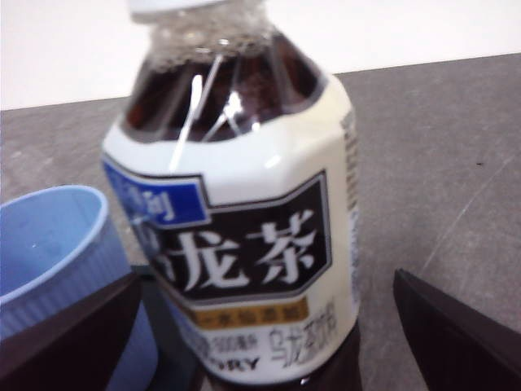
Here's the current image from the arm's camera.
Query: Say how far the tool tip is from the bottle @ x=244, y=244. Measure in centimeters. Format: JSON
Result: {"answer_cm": 5}
